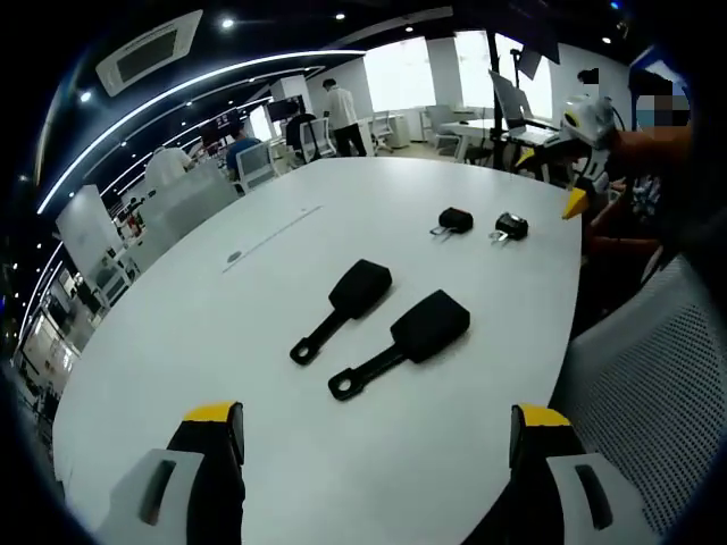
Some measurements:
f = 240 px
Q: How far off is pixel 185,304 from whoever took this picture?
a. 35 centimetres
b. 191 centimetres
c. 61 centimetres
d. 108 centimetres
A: a.
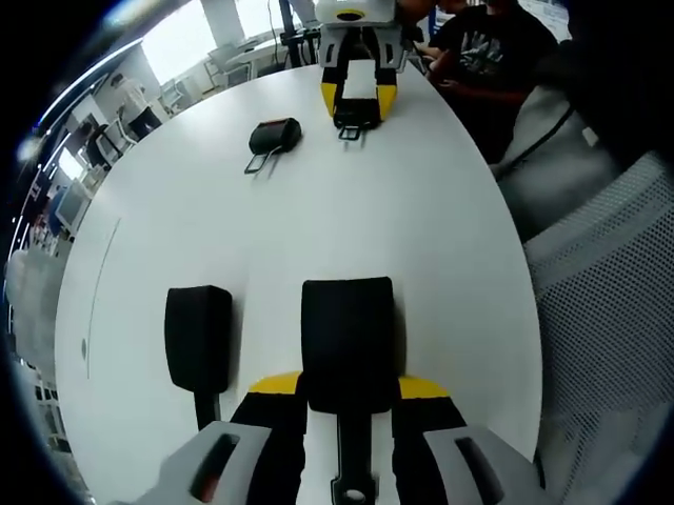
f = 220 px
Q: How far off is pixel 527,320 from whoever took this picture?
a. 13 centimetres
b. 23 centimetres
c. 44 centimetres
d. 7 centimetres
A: a.
